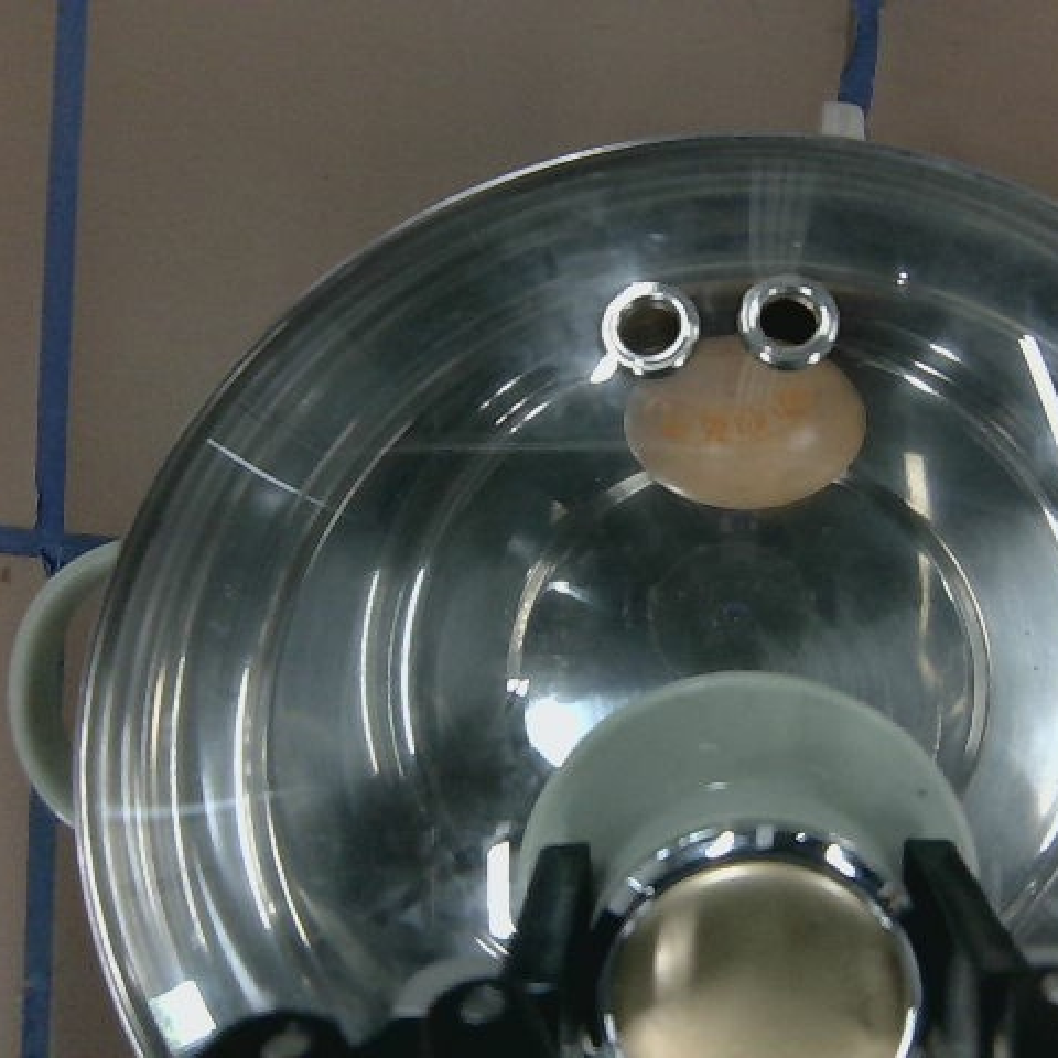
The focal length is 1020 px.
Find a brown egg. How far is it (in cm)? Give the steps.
Location: (743, 435)
Opposite edges: (632, 396), (853, 456)
Span in pixels = √((853 - 632)² + (456 - 396)²) = 229 px
True span ≈ 5.8 cm
Distance = focal length × true span / span in pixels = 1020 × 5.8 / 229 = 25.8 cm
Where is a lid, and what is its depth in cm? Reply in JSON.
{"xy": [1052, 530], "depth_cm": 25.6}
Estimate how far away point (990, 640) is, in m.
0.278
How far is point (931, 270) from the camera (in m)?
0.201
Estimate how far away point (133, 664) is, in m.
0.189
